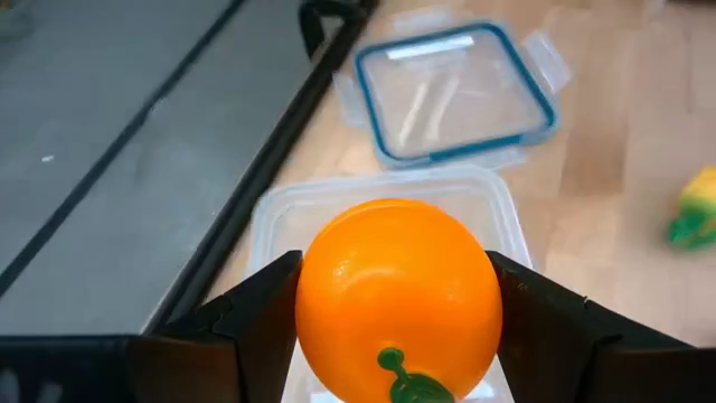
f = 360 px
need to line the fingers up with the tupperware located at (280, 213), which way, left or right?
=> That's left.
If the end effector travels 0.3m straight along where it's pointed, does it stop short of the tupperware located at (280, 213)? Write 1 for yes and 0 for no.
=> 0
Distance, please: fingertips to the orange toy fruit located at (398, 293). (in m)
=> The fingertips are 0.03m from the orange toy fruit located at (398, 293).
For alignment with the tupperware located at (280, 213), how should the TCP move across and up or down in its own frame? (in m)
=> In the end effector's frame, pointing the fingers straight at the tupperware located at (280, 213) calls for a shift of 0.07m to the left and 0.04m down.
